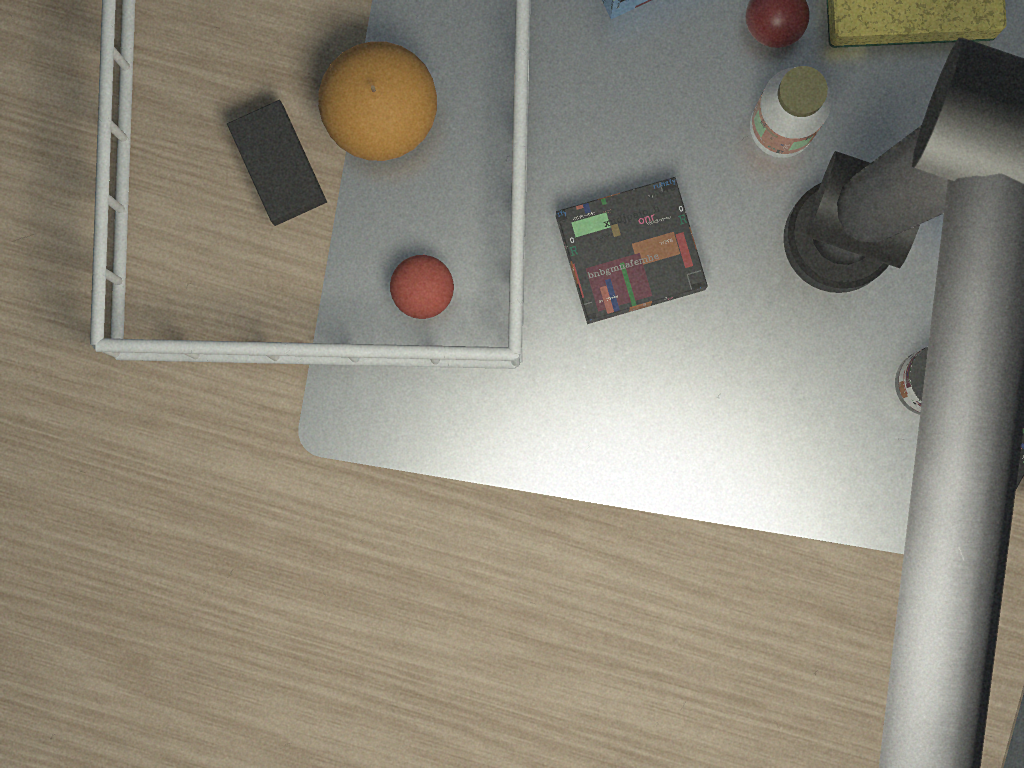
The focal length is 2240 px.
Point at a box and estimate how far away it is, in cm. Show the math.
Position in the image: (276, 162)
Edge pixels: (253, 111), (300, 214)
Span in the image = √((300 − 253)² + (214 − 111)²) = 113 px
Physical span ≈ 7.6 cm
Distance = focal length × physical span / span in the image = 2240 × 7.6 / 113 = 150.7 cm
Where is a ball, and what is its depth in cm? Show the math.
Position in the image: (777, 21)
Edge pixels: (746, 24), (807, 24)
Span in the image = 807 − 746 = 61 px
Physical span ≈ 4.0 cm
Distance = focal length × physical span / span in the image = 2240 × 4.0 / 61 = 146.9 cm
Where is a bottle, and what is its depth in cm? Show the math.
Position in the image: (790, 111)
Edge pixels: (760, 96), (821, 126)
Span in the image = √((821 − 760)² + (126 − 96)²) = 68 px
Physical span ≈ 4.3 cm
Distance = focal length × physical span / span in the image = 2240 × 4.3 / 68 = 141.6 cm
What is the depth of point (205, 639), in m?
1.507
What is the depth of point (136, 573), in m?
1.510
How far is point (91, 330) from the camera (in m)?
1.442
